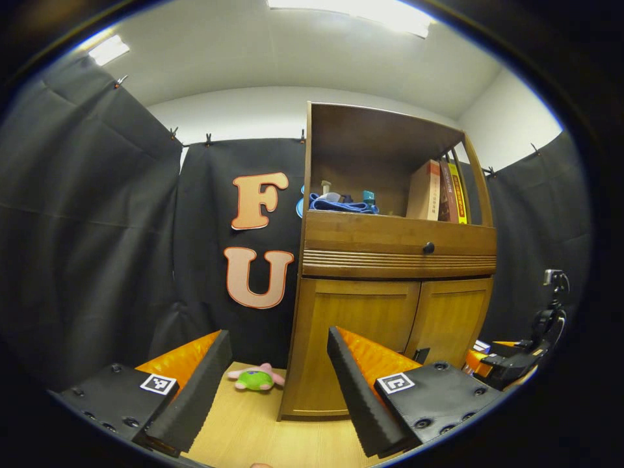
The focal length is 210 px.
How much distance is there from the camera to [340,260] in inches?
16.63

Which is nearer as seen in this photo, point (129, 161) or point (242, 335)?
point (129, 161)

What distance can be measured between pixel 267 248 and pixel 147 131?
0.87 metres

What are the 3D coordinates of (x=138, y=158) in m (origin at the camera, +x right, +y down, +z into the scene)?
(-0.718, -0.375, 0.599)

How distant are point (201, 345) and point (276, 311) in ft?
2.73

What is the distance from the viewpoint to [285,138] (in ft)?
3.46

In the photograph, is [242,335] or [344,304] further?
[242,335]

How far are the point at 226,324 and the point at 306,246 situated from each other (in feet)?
2.55

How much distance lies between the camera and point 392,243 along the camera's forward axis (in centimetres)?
43.1

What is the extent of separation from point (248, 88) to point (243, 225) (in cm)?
221.7

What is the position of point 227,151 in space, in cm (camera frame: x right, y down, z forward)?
(-46.4, -54.6, 103.2)

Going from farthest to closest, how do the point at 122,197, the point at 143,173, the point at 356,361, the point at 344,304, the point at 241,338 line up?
the point at 241,338 > the point at 143,173 > the point at 122,197 > the point at 344,304 > the point at 356,361

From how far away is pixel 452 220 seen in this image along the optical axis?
1.878ft

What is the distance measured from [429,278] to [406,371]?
42.1 cm

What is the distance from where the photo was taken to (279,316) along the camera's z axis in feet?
2.89

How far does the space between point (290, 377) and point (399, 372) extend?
17.77 inches

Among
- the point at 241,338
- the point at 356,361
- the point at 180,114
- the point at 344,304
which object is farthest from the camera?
the point at 180,114

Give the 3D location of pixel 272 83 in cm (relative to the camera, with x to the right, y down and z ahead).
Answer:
(-38.3, -214.0, 191.9)

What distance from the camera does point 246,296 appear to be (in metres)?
0.89

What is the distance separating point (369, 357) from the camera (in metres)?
0.10

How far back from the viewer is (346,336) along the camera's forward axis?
13.7 cm

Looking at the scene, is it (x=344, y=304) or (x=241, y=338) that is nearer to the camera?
(x=344, y=304)

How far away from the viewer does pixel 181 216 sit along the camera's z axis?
901 millimetres
